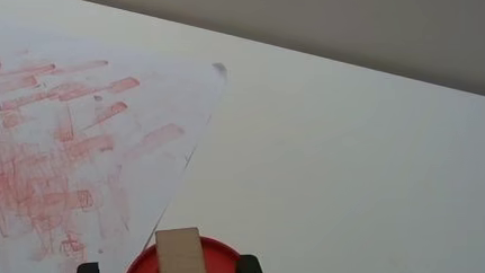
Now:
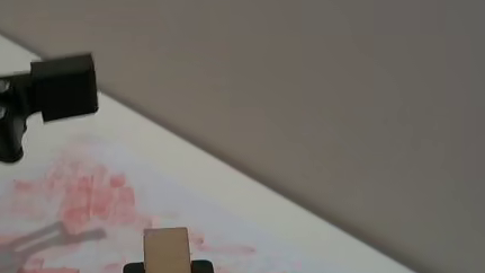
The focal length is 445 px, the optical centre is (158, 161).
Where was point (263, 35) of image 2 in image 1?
out of view
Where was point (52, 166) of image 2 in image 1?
out of view
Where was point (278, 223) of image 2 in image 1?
[125, 36]
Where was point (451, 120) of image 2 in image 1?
out of view
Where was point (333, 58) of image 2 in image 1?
out of view
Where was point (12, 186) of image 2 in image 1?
out of view
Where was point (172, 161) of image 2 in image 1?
[12, 9]
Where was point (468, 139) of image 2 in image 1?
out of view
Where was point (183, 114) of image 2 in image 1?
out of view
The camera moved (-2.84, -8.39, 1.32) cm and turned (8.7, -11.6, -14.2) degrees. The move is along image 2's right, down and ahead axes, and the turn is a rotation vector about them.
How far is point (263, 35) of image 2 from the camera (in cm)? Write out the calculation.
Match in image 1: out of view, so can't triangulate
Depth ≈ 31.5 cm
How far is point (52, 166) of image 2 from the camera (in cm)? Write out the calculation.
Match in image 1: out of view, so can't triangulate
Depth ≈ 37.5 cm
